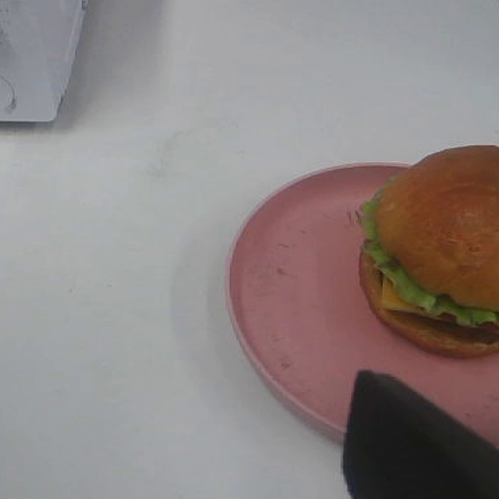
The lateral shift required before the jaws line up with the burger at (473, 244) is 161 millimeters right.
The forward distance from the fingertips along the approach axis to the burger at (473, 244) is 201 millimeters.
The forward distance from the fingertips along the approach axis to the pink plate at (299, 301) is 276 millimeters.
The side of the gripper that the pink plate at (299, 301) is on is the right.
